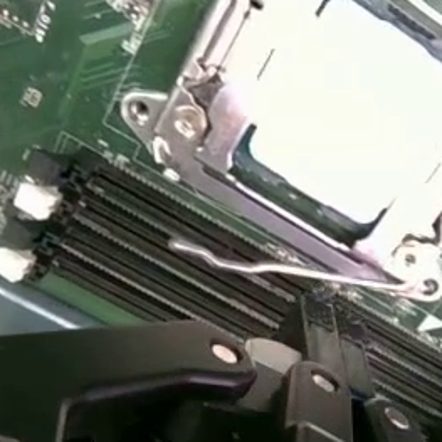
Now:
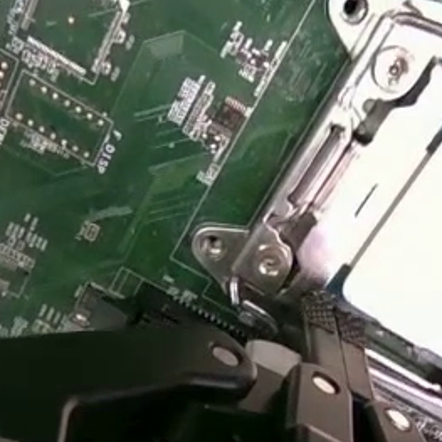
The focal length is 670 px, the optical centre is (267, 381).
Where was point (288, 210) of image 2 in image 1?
[198, 73]
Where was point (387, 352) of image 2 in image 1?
[300, 214]
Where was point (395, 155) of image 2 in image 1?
[289, 20]
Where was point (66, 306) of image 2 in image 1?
[16, 169]
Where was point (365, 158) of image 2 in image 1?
[263, 24]
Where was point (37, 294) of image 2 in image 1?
out of view
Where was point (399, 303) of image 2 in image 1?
[301, 161]
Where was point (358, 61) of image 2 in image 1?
out of view
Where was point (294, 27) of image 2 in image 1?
out of view
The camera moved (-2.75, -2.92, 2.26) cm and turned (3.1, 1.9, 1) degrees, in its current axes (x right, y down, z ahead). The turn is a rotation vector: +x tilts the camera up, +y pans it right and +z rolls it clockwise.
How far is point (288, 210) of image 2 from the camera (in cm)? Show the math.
In image 1: (198, 73)
Lens distortion: small
Without the rotation = (198, 73) rotated by (-3.1, -1.9, -1) degrees = (172, 116)
Shift in x = 172 - 288 = -116 px
Pixels from centre = 172 - 267 = -95 px
Depth = (focal length × move right - pixels from centre × move ahead) / shift = (670 × (-2.75) - (-95) × 2.26) / (-116) = (-1842.5 - (-214.7)) / (-116) = -1627.8 / (-116) = 14.0 cm
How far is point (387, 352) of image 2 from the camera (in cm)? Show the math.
In image 1: (300, 214)
Lens distortion: small
Without the rotation = (300, 214) rotated by (-3.1, -1.9, -1) degrees = (275, 252)
Shift in x = 275 - 387 = -112 px
Pixels from centre = 275 - 267 = 8 px
Depth = (focal length × move right - pixels from centre × move ahead) / shift = (670 × (-2.75) - 8 × 2.26) / (-112) = (-1842.5 - 18.08) / (-112) = -1860.58 / (-112) = 16.6 cm
